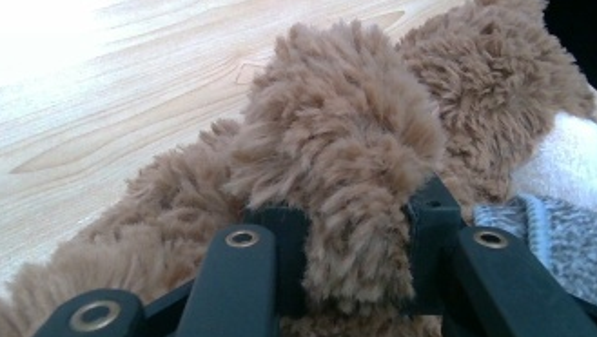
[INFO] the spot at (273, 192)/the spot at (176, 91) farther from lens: the spot at (176, 91)
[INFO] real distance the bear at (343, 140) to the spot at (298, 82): 0.018 m
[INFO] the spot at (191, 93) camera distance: 0.237 m
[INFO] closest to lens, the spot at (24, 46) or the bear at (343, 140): the bear at (343, 140)
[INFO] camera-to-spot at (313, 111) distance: 0.090 m
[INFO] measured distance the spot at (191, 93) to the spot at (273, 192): 0.166 m
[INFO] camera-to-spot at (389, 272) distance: 0.083 m
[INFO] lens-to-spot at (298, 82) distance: 0.094 m
